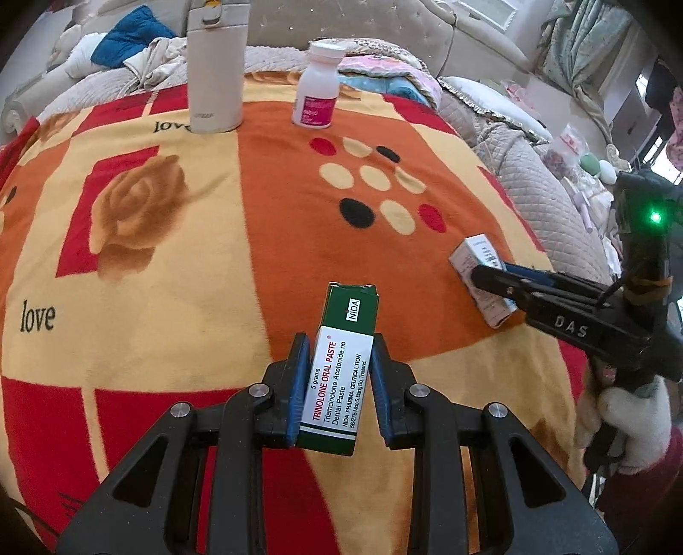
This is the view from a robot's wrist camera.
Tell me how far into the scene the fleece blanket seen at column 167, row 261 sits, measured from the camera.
About 153mm.
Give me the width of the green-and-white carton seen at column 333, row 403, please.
I'd estimate 22mm.
